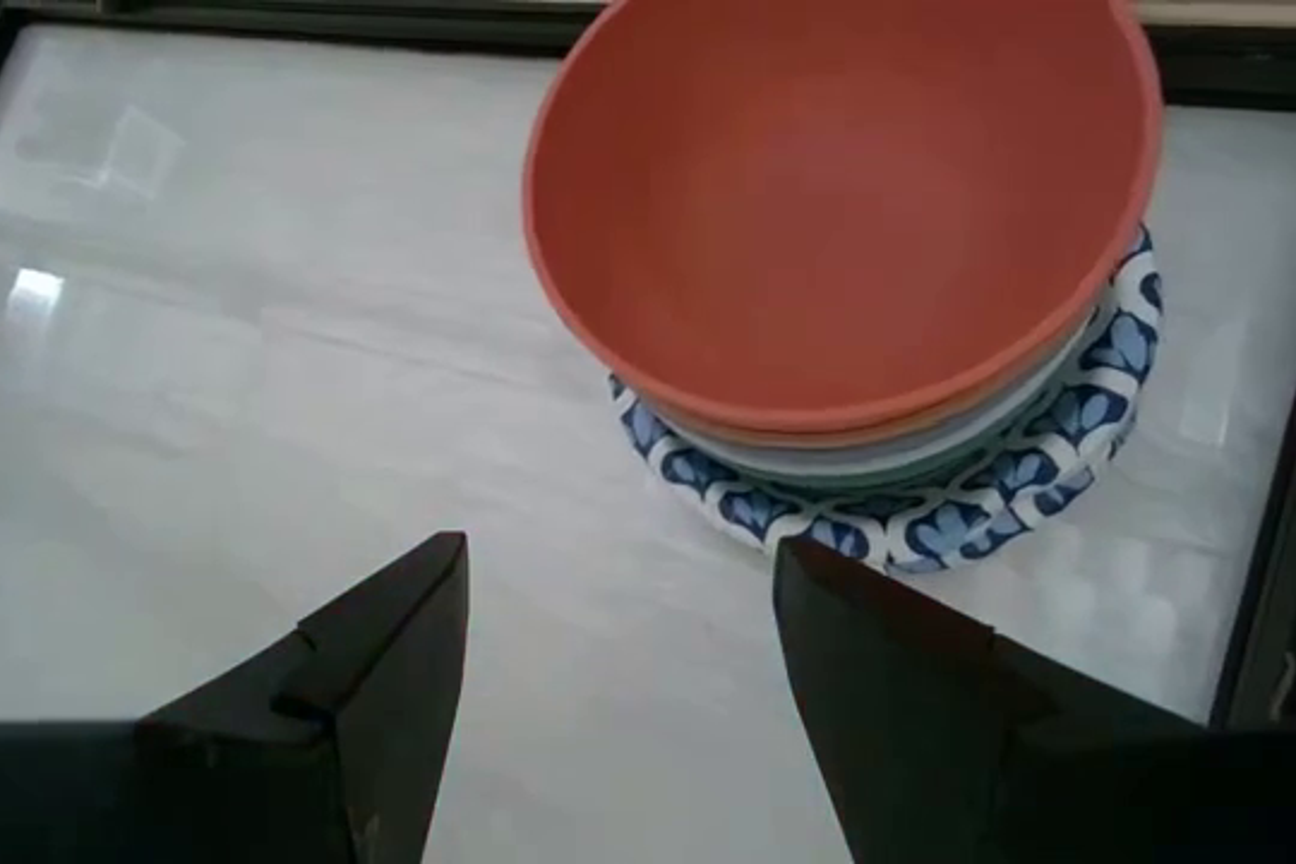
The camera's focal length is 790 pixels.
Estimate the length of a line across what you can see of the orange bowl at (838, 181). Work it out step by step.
Physical size ≈ 14.2 cm
Opposite edges: (524, 216), (1138, 216)
Apparent size = 1138 − 524 = 614 px
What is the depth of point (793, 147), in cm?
25.1
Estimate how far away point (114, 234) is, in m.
0.555
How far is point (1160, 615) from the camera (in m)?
0.266
